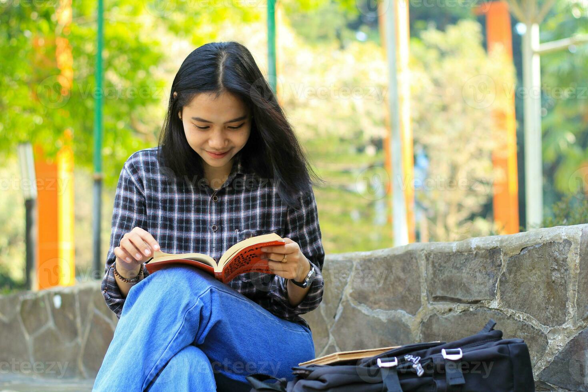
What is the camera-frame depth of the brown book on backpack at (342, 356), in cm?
327.4
